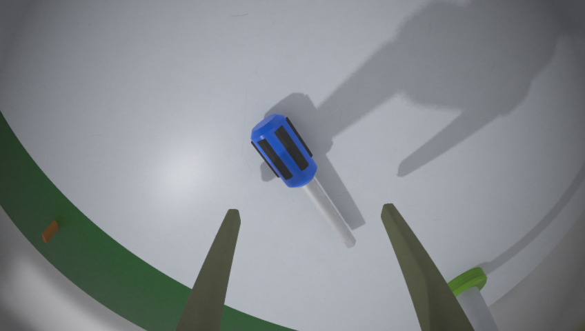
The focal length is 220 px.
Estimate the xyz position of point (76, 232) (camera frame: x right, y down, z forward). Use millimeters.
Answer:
(-2119, 659, 1397)

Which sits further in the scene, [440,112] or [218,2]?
[440,112]

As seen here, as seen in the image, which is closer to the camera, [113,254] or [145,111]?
[145,111]

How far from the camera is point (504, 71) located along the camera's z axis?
0.10m

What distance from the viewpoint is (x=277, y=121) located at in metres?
0.11

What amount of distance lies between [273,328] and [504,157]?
8.696 ft

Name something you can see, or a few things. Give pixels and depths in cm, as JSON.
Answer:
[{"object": "screwdriver", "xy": [296, 167], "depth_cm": 11.7}]

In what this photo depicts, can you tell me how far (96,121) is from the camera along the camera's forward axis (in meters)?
0.12

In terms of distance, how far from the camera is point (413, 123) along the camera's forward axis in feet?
0.42

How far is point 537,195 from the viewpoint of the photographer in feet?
0.54

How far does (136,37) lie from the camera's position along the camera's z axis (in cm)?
9.8

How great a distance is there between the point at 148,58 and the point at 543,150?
367 millimetres

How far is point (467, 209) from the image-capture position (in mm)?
165

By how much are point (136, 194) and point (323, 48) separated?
0.17 metres

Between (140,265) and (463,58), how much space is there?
223.1 cm

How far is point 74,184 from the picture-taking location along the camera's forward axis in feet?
0.49

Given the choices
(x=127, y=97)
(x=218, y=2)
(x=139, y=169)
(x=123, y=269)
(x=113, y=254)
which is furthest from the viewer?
(x=123, y=269)

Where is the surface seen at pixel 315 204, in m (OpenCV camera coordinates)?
(0.014, 0.024, 0.136)
